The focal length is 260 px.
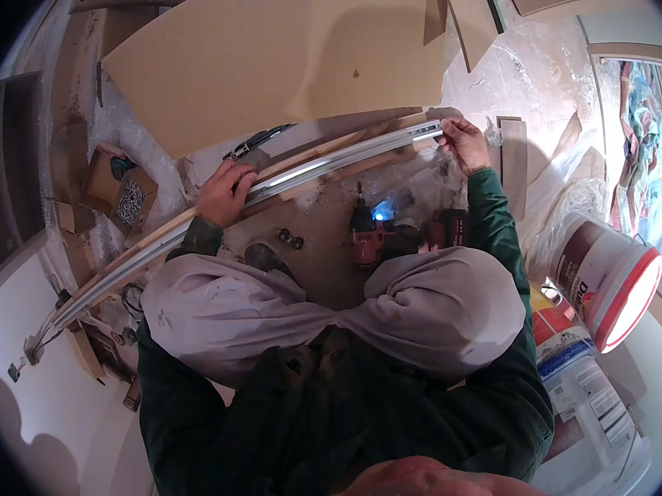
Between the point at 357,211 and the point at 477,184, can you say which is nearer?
the point at 477,184

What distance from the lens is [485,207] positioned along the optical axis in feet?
1.215

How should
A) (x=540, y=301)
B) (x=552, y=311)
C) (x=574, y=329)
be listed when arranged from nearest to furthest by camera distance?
(x=574, y=329) < (x=552, y=311) < (x=540, y=301)

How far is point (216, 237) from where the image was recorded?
1.377 feet

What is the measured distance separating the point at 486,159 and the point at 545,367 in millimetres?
412

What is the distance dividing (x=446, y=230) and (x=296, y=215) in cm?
32.3

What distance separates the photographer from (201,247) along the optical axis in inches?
15.51

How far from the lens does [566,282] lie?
454 mm

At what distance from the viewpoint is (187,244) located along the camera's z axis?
379mm

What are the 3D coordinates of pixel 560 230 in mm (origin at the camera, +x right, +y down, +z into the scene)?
(615, -48, 480)

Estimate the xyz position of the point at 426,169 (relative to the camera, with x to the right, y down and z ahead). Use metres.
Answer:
(0.191, -0.160, 0.474)

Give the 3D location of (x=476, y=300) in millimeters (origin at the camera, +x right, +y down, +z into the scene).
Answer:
(126, 46, 193)

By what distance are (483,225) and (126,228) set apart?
0.851 metres

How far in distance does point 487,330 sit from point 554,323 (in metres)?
0.410

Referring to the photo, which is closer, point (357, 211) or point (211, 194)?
point (211, 194)

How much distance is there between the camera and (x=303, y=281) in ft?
2.063

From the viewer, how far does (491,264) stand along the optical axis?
0.224 m

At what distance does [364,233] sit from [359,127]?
219 mm

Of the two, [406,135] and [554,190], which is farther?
[554,190]

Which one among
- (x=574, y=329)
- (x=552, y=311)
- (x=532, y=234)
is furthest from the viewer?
(x=532, y=234)

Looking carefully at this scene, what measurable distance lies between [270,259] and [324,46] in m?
0.457

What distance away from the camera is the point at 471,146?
0.375 metres

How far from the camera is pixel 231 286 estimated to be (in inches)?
10.57
